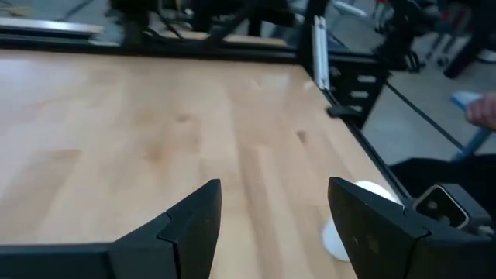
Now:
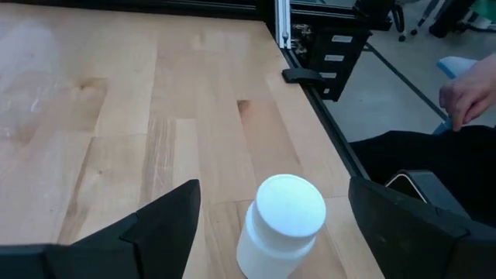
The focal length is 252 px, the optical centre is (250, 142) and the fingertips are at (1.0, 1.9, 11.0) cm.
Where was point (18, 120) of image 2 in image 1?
[146, 145]
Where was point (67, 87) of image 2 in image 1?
[170, 121]
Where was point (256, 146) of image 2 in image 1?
[318, 166]
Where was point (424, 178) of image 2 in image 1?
[454, 190]
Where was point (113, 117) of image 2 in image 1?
[210, 144]
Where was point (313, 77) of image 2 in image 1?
[351, 113]
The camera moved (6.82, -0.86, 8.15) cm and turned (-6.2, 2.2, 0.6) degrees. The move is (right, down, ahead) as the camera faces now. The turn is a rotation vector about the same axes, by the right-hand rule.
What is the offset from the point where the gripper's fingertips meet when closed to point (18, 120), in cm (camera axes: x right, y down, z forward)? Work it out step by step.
Match in image 1: (146, 145)
Lens distortion: small
With the camera's turn undone = (146, 145) rotated by (6.2, -2.2, -0.6) degrees = (134, 119)
Parallax in x = 134 - 18 = 116 px
Pixels from centre = 134 - 250 = -116 px
Depth = (focal length * move right - pixels from centre * move ahead) / parallax = (252 * 6.82 - (-116) * 8.15) / 116 = (1718.64 - (-945.4)) / 116 = 2664.04 / 116 = 23.0 cm
Right of the camera: about -21.5 cm
Down from the camera: about -2.0 cm
From the fingertips = (right, down, depth) - fingertips = (-21.5, -2.0, 23.0) - (1.0, 1.9, 11.0) = (-22.5, -3.9, 12.0) cm
If I closed now, would that point be between the fingertips? no
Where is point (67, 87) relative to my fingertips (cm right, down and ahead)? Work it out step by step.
Match in image 1: (170, 121)
Lens distortion: small
With the camera's turn undone = (170, 121) rotated by (6.2, -2.2, -0.6) degrees = (158, 94)
Parallax in x = 158 - 67 = 91 px
Pixels from centre = 158 - 250 = -92 px
Depth = (focal length * move right - pixels from centre * move ahead) / parallax = (252 * 6.82 - (-92) * 8.15) / 91 = (1718.64 - (-749.8)) / 91 = 2468.44 / 91 = 27.1 cm
Right of the camera: about -20.0 cm
Down from the camera: about -6.0 cm
From the fingertips = (right, down, depth) - fingertips = (-20.0, -6.0, 27.1) - (1.0, 1.9, 11.0) = (-21.0, -7.9, 16.1) cm
If I closed now, would that point be between the fingertips? no
